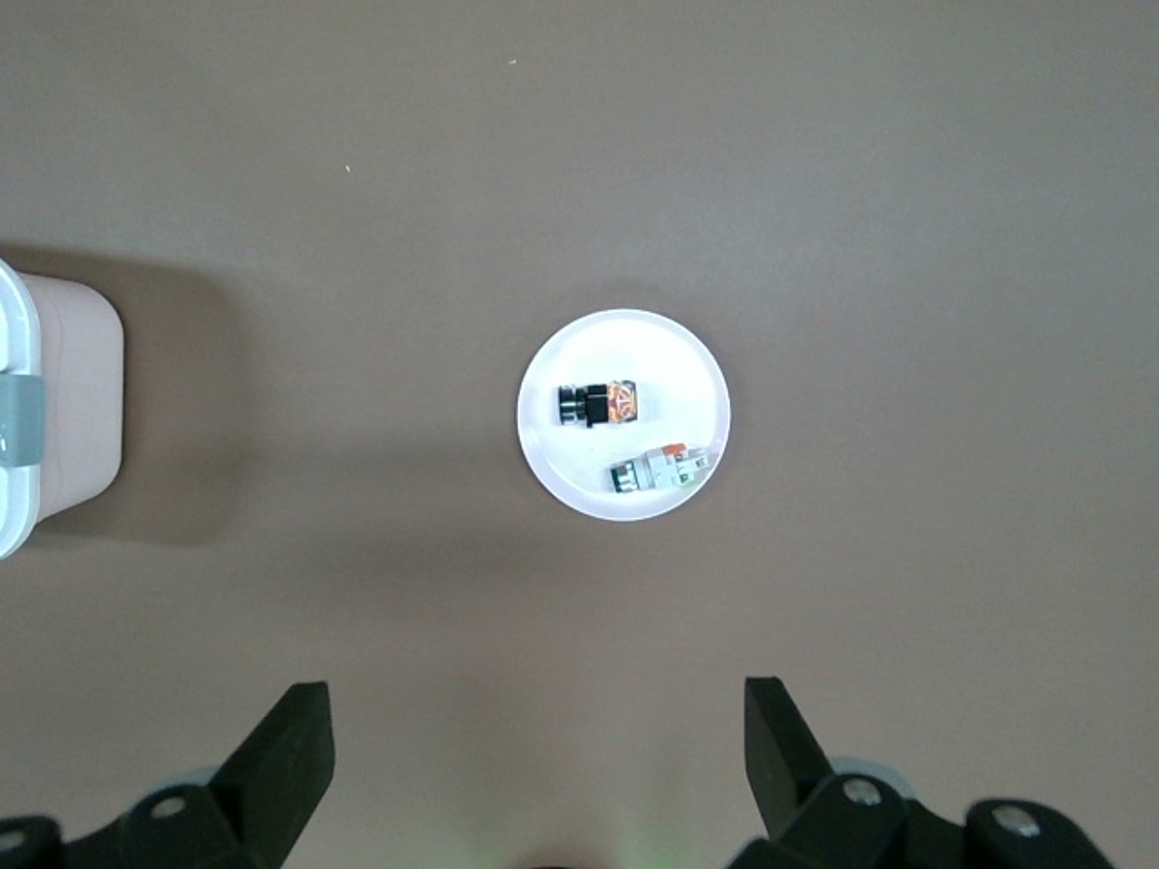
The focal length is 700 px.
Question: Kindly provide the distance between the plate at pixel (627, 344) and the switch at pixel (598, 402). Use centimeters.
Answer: 5.7 cm

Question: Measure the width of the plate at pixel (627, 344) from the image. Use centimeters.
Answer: 18.7 cm

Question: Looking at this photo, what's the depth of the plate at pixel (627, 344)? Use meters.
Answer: 0.614 m

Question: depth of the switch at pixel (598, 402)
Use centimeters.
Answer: 61.8 cm

